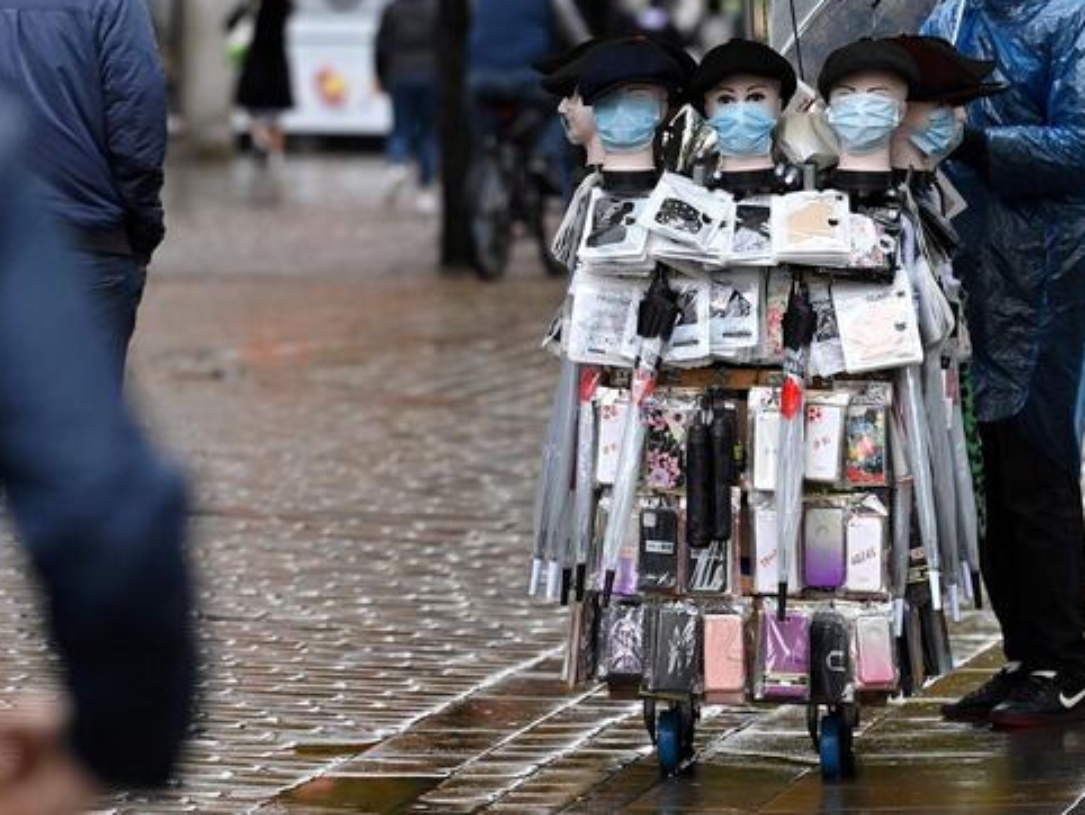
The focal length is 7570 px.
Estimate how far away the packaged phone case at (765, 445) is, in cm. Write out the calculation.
Opposite edges: (762, 385), (765, 492)
Actual span ≈ 19.8 cm
Span in the image = √((765 - 762)² + (492 - 385)²) = 107 px
Distance = focal length × actual span / span in the image = 7570 × 19.8 / 107 = 1400.8 cm
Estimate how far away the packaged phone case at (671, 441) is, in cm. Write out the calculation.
Opposite edges: (677, 390), (656, 492)
Actual span ≈ 19.5 cm
Span in the image = √((677 - 656)² + (492 - 390)²) = 104 px
Distance = focal length × actual span / span in the image = 7570 × 19.5 / 104 = 1419.4 cm
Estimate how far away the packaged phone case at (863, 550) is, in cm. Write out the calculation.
Opposite edges: (866, 494), (865, 594)
Actual span ≈ 18.5 cm
Span in the image = √((866 - 865)² + (594 - 494)²) = 100 px
Distance = focal length × actual span / span in the image = 7570 × 18.5 / 100 = 1400.5 cm
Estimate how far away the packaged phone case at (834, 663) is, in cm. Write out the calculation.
Opposite edges: (829, 610), (833, 706)
Actual span ≈ 17.7 cm
Span in the image = √((833 - 829)² + (706 - 610)²) = 96 px
Distance = focal length × actual span / span in the image = 7570 × 17.7 / 96 = 1395.7 cm
